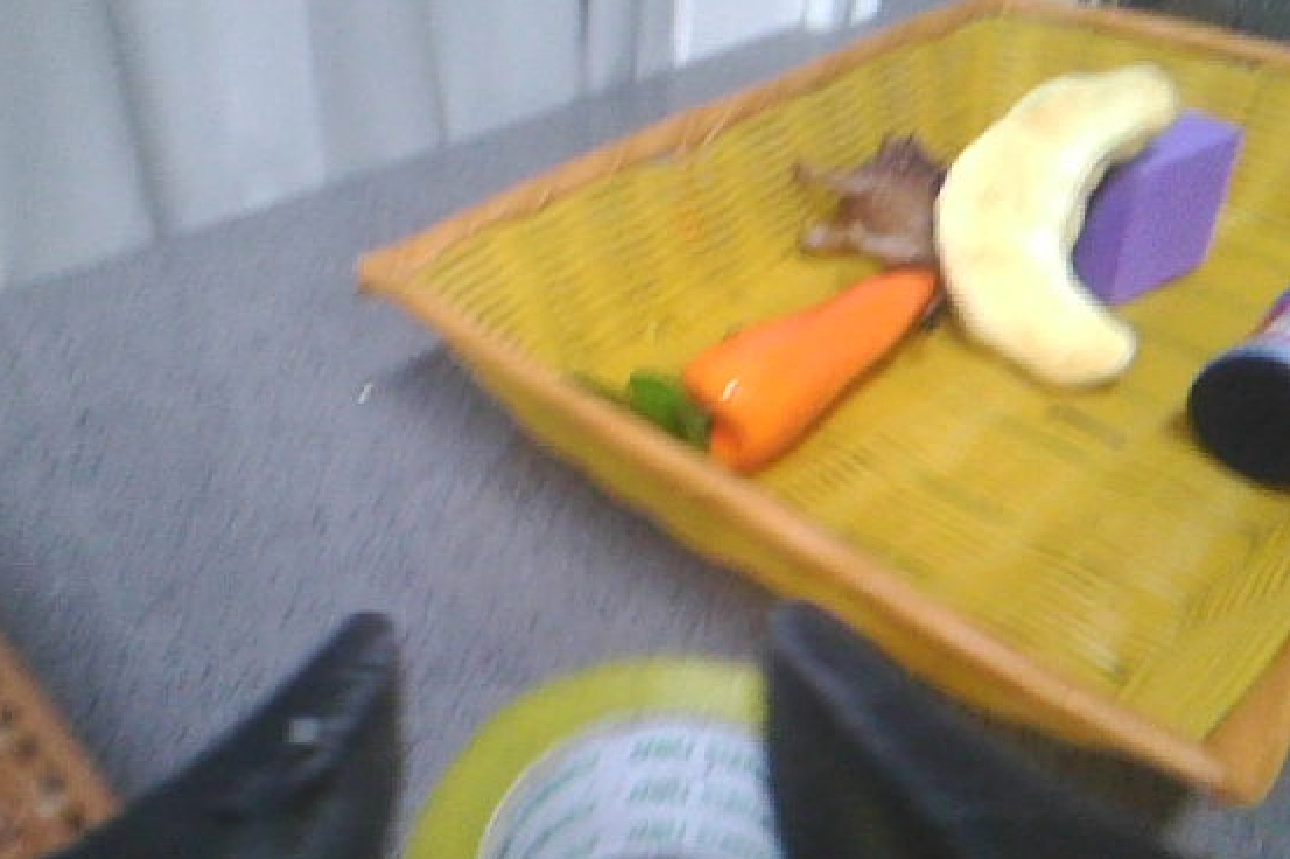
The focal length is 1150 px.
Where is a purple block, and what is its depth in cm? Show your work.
Position in the image: (1151, 215)
Edge pixels: (1125, 300), (1184, 113)
Span in pixels = √((1184 − 1125)² + (300 − 113)²) = 196 px
Physical span ≈ 7.7 cm
Distance = focal length × physical span ÷ span in pixels = 1150 × 7.7 ÷ 196 = 45.2 cm
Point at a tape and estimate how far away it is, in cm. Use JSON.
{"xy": [633, 759], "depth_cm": 26.4}
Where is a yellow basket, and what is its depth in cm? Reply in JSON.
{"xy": [1036, 545], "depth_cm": 36.1}
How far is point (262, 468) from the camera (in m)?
0.399
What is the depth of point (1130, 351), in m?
0.411
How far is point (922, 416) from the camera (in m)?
0.414
